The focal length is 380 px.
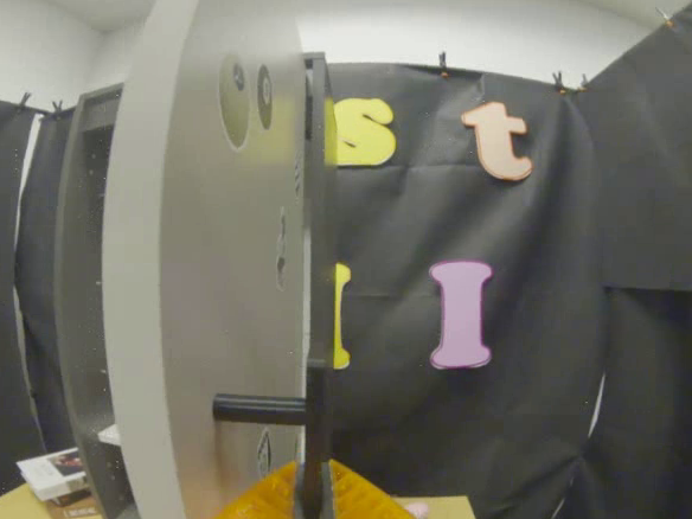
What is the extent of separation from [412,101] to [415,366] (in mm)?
835

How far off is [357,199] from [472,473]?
914 mm

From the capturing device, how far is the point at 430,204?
95.6 cm

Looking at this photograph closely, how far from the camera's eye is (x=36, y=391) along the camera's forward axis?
0.89 metres

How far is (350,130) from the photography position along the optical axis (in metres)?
1.01

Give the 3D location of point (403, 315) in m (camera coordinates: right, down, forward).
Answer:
(0.145, 0.158, 0.940)

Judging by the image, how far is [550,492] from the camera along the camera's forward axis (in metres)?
0.80

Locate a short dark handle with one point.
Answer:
(260,407)

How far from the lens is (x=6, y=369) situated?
0.80 meters

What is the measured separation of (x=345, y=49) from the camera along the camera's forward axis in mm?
1059

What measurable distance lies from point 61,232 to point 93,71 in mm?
1384

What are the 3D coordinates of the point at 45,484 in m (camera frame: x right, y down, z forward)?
(-0.665, 0.547, 0.493)

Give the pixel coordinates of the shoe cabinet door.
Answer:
(206, 275)

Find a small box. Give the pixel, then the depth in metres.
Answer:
[53,473], 0.549 metres

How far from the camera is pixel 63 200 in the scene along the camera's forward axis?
1.409 feet

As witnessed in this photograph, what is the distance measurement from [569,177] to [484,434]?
83.7cm

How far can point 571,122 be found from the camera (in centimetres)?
91.1
